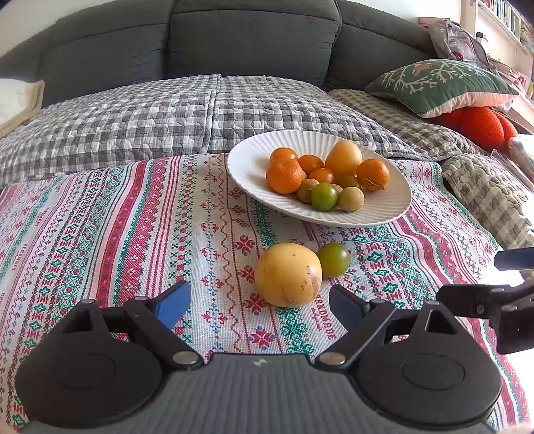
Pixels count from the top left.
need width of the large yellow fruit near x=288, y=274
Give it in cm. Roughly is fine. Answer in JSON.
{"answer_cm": 5}

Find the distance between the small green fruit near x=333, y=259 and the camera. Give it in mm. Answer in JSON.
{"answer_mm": 186}

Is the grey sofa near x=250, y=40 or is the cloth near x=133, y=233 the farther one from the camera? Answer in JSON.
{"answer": "grey sofa"}

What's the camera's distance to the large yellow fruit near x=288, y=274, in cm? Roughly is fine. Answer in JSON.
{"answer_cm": 16}

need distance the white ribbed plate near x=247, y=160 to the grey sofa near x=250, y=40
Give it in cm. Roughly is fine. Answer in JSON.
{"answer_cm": 64}

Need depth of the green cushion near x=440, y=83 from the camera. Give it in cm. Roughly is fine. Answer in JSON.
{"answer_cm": 38}

